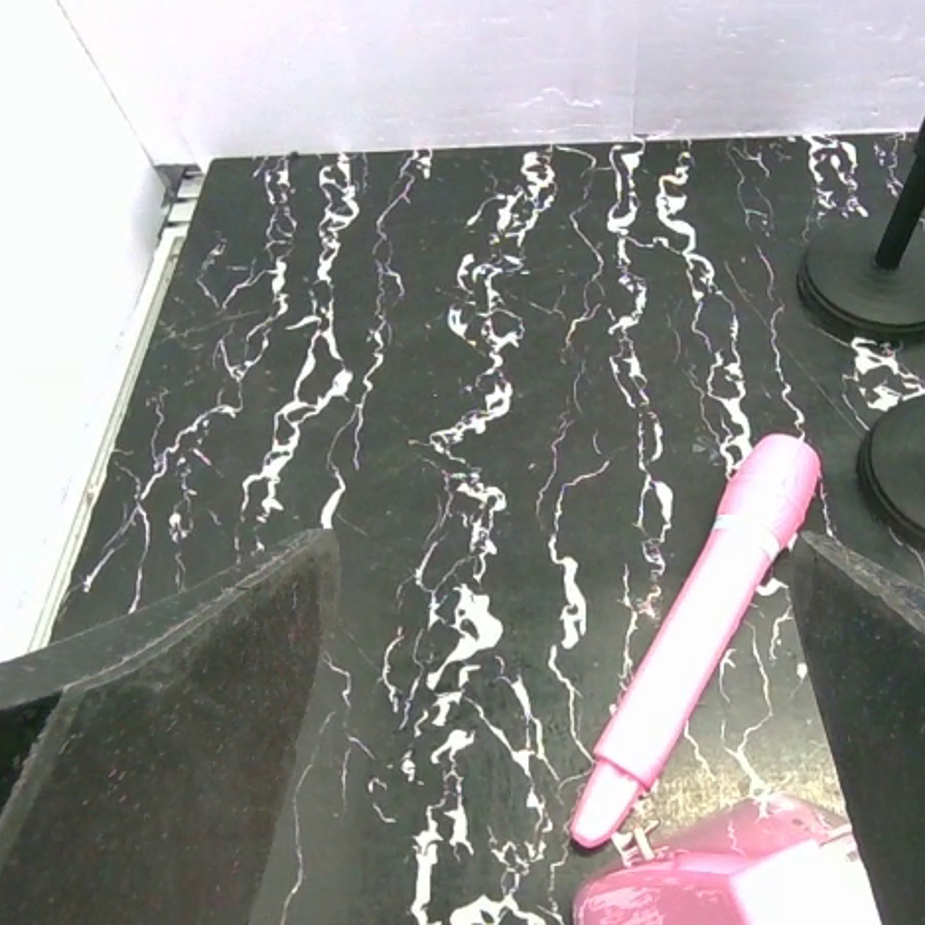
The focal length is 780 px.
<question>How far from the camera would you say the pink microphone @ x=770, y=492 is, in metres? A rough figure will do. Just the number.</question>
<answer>0.41</answer>
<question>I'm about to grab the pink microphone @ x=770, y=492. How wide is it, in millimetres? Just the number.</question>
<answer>33</answer>
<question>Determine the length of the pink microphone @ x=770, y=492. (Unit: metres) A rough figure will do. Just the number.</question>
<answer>0.23</answer>
